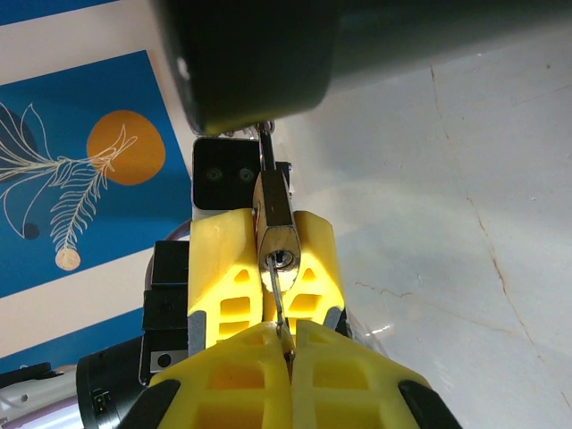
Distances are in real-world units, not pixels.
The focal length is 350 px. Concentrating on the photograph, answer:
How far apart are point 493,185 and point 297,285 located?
7.3 centimetres

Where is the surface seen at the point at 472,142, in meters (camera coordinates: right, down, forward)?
(0.064, -0.025, 0.119)

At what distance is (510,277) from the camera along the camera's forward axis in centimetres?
12.2

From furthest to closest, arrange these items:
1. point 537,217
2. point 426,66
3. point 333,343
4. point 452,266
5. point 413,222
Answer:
point 413,222 → point 452,266 → point 426,66 → point 537,217 → point 333,343

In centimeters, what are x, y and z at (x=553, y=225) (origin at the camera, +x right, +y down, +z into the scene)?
(7.7, 0.3, 9.9)

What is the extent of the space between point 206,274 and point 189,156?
28.48 inches

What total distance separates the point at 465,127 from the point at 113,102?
79.3 centimetres

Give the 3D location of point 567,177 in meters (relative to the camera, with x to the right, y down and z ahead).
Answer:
(0.074, -0.010, 0.091)

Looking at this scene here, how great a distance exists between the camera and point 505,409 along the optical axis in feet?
0.491

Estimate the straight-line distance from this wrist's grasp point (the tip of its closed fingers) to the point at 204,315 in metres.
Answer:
0.035

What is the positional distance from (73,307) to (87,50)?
56.0cm

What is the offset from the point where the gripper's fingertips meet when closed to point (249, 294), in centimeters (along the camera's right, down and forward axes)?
(-1.3, -0.8, 2.0)

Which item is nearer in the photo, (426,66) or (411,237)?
(426,66)

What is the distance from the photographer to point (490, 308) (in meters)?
0.138

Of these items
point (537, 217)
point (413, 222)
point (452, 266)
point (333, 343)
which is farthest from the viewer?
point (413, 222)

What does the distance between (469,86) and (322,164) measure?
0.560 feet

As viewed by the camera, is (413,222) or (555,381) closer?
(555,381)

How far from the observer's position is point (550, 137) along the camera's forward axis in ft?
0.300

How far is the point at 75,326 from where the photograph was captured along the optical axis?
786 millimetres

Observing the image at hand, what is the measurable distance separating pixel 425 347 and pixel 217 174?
157mm

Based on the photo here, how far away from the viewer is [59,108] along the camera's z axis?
0.732 metres

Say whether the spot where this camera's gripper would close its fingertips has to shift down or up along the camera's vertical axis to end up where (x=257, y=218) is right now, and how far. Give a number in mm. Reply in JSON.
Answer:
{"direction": "up", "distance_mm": 32}

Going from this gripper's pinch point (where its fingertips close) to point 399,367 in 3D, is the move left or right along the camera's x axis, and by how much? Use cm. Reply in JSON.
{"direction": "right", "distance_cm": 2.1}

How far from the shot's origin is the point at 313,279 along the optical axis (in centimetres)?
11.6

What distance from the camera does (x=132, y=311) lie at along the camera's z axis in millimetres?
807

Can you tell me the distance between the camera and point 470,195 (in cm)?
12.8

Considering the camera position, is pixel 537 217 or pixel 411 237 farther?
pixel 411 237
